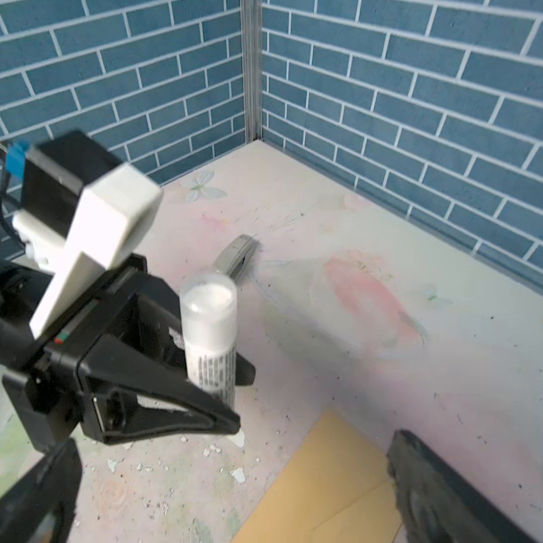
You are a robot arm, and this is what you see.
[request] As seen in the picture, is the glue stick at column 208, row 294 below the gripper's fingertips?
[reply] No
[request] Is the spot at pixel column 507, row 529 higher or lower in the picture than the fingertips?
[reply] Lower
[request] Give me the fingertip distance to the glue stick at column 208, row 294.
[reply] Approx. 6.4 centimetres
